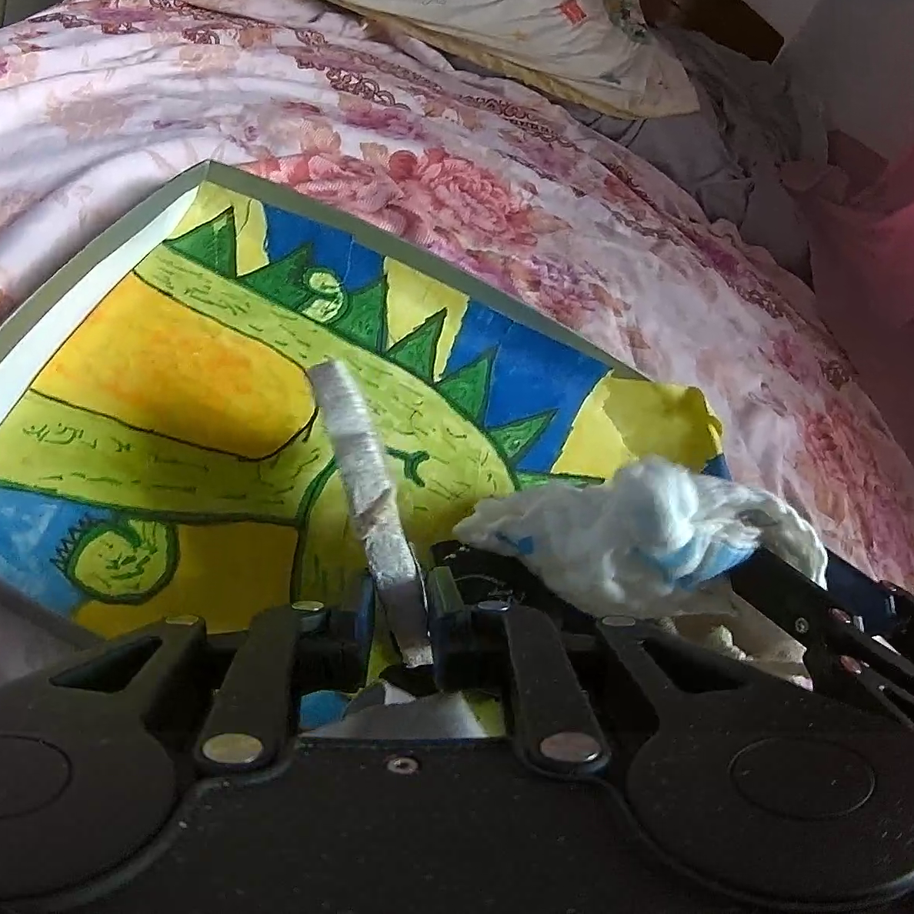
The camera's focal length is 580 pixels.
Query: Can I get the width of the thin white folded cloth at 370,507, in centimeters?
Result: 1.2 cm
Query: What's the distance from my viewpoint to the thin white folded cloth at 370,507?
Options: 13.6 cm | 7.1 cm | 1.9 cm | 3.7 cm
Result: 13.6 cm
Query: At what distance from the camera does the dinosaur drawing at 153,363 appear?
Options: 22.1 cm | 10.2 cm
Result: 22.1 cm
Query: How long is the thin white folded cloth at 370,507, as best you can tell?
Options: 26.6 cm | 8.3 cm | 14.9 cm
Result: 8.3 cm
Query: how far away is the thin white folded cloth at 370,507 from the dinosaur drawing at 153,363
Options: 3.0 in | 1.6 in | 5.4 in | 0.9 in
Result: 5.4 in
